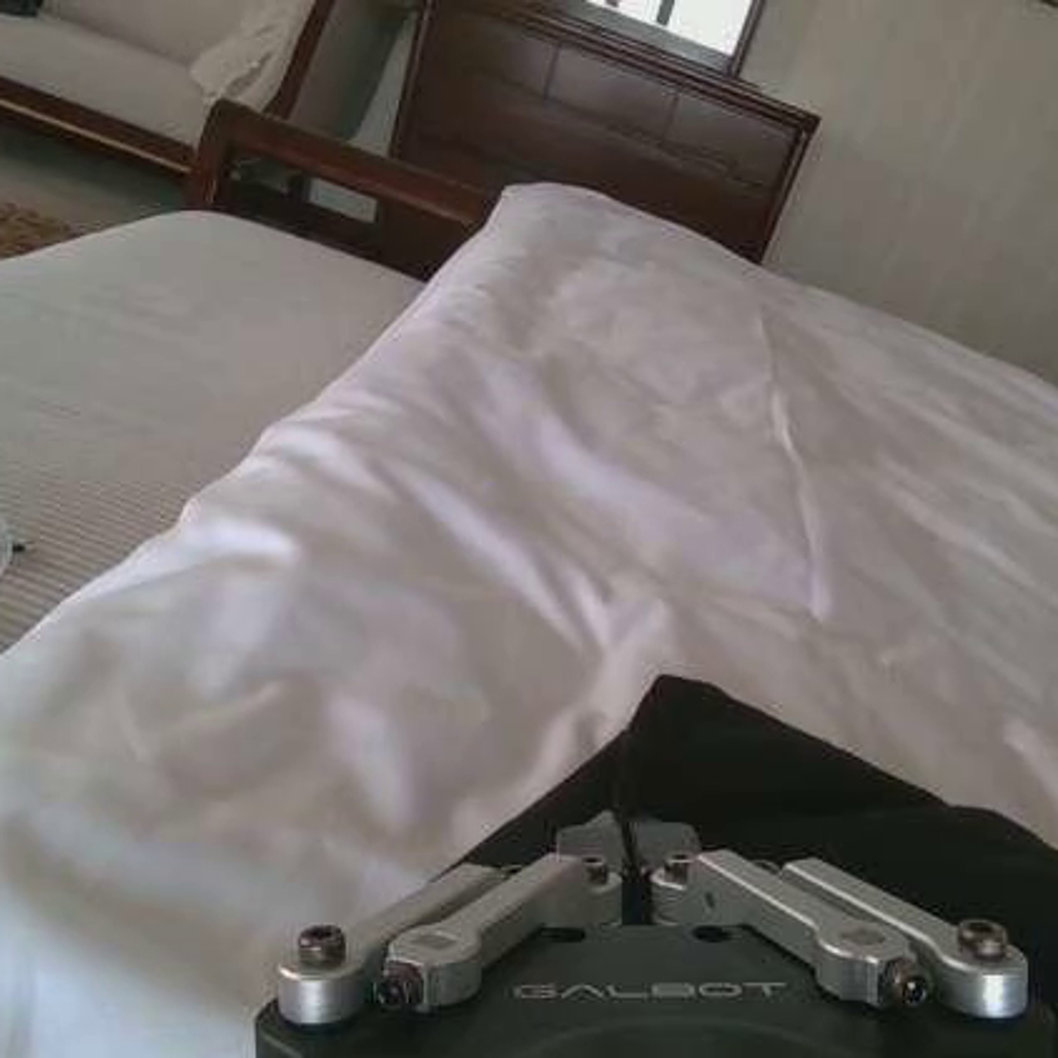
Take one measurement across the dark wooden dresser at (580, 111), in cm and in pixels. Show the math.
Physical size ~ 113.6 cm
Opposite edges: (413, 67), (796, 168)
Size in the image = sqrt((796 - 413)**2 + (168 - 67)**2) = 396 px
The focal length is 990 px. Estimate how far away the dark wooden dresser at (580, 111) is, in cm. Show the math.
Distance = focal length * physical size / size in the image = 990 * 113.6 / 396 = 284.0 cm
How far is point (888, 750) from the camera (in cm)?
40.2
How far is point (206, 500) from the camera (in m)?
0.439
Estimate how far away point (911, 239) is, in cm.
332.7
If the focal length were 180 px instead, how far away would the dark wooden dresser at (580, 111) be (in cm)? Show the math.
Distance = focal length * physical size / size in the image = 180 * 113.6 / 396 = 51.6 cm
